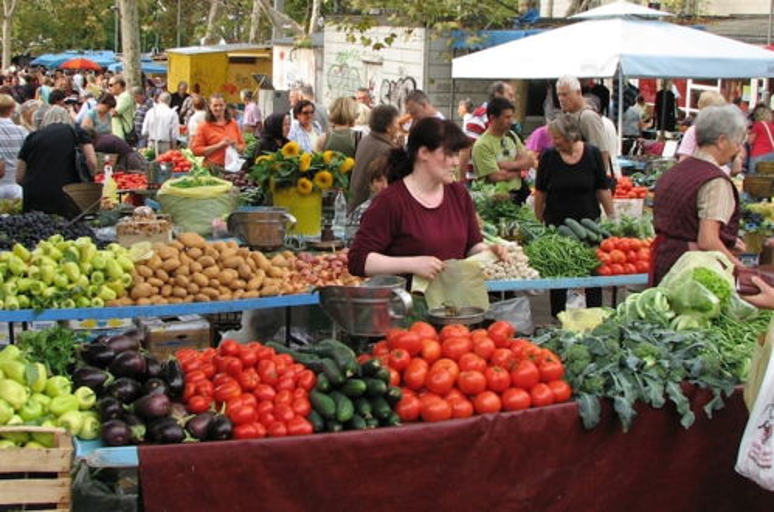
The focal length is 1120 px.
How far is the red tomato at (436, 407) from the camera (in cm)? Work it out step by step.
Opposite edges: (421, 409), (452, 409)
Real size ~ 12.1 cm
Apparent size = 452 - 421 = 31 px
Depth = focal length * real size / apparent size = 1120 * 12.1 / 31 = 437.2 cm
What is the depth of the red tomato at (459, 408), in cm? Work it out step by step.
Opposite edges: (447, 399), (473, 414)
Real size ~ 11.7 cm
Apparent size = sqrt((473 - 447)**2 + (414 - 399)**2) = 30 px
Depth = focal length * real size / apparent size = 1120 * 11.7 / 30 = 436.8 cm
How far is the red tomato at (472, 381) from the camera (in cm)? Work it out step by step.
Opposite edges: (457, 383), (486, 383)
Real size ~ 11.9 cm
Apparent size = 486 - 457 = 29 px
Depth = focal length * real size / apparent size = 1120 * 11.9 / 29 = 459.6 cm
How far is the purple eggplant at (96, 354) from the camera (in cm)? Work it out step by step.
Opposite edges: (80, 354), (116, 354)
Real size ~ 14.4 cm
Apparent size = 116 - 80 = 36 px
Depth = focal length * real size / apparent size = 1120 * 14.4 / 36 = 448.0 cm
